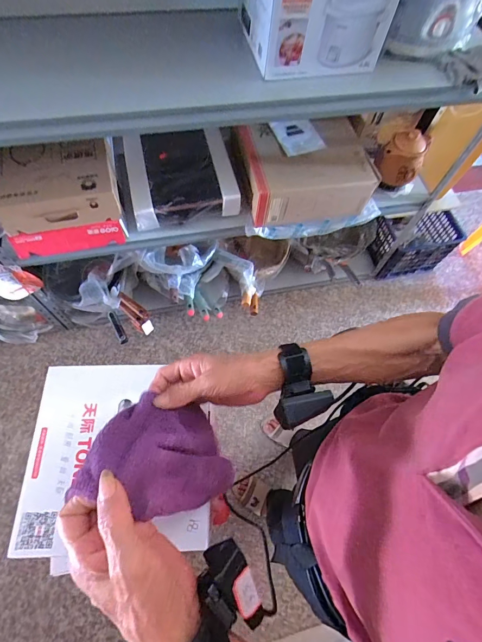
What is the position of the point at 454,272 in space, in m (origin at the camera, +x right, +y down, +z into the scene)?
(1.136, -0.258, 1.815)

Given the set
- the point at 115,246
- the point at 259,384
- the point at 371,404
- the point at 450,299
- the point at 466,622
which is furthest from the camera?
the point at 450,299

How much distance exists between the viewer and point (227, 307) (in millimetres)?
1592

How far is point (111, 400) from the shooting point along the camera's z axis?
50.2cm

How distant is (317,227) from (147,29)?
2.409 ft

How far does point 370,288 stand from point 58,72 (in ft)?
4.932

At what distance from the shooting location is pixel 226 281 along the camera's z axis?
1.555 metres

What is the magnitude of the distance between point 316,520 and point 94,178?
0.984 m

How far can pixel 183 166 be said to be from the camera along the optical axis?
3.552 feet

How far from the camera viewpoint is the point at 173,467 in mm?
361

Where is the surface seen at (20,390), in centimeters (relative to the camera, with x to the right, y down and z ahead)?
(-90.5, 28.6, 139.9)

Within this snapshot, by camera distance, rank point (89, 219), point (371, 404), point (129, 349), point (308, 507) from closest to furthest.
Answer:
point (308, 507) → point (371, 404) → point (89, 219) → point (129, 349)

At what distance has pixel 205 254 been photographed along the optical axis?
1.464 metres

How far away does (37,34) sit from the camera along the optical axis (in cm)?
88.0

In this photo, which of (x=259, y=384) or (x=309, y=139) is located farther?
(x=309, y=139)

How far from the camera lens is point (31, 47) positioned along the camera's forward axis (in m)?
0.905

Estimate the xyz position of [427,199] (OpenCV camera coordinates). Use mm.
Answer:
(687, -447, 1258)

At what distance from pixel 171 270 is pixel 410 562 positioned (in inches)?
49.20

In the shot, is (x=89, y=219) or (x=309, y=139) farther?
(x=309, y=139)

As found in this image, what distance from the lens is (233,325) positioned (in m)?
1.566

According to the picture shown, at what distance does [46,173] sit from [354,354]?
949mm

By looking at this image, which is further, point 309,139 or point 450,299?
point 450,299

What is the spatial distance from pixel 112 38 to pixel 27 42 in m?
0.224
